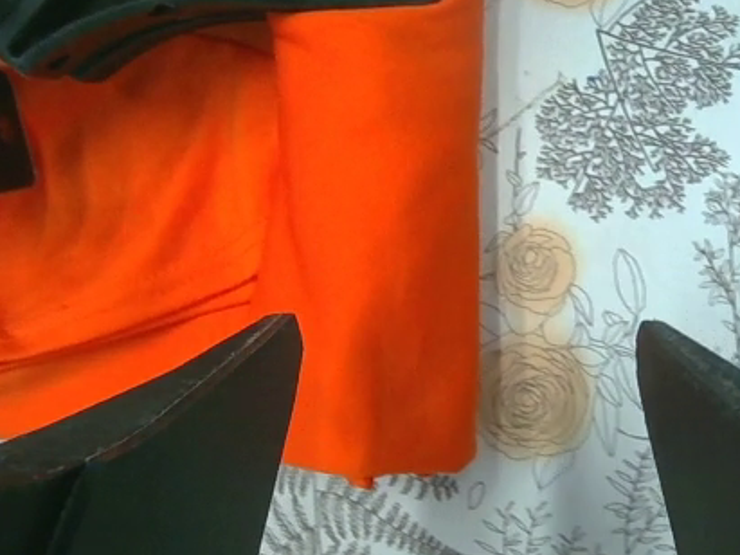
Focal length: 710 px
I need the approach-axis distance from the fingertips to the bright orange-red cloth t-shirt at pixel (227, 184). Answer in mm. roughly 85 millimetres
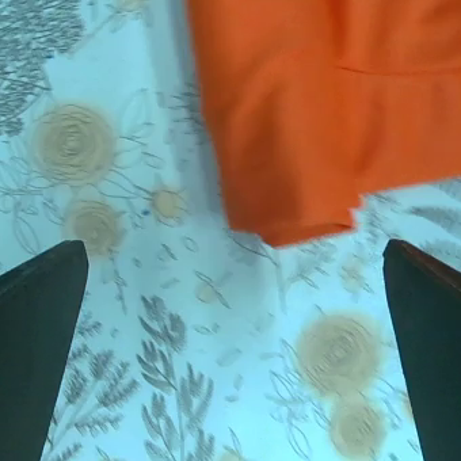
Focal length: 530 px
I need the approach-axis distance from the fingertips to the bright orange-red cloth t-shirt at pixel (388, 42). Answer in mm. roughly 147 millimetres
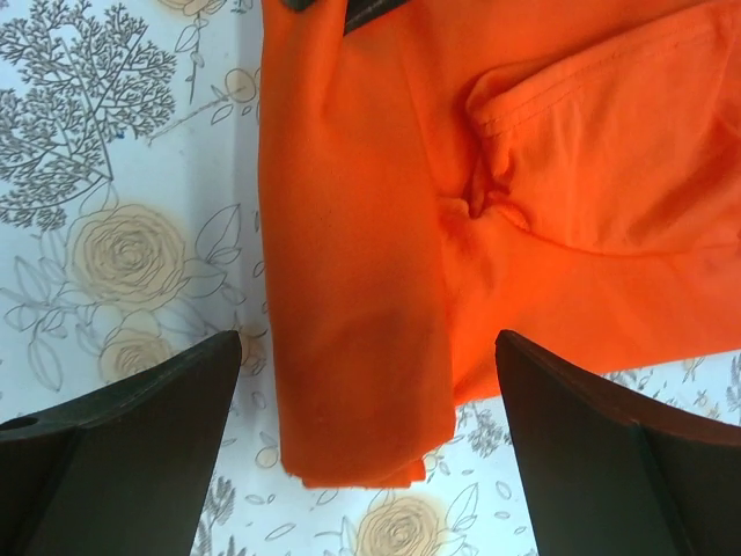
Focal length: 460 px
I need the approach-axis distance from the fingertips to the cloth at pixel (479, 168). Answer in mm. roughly 83 millimetres
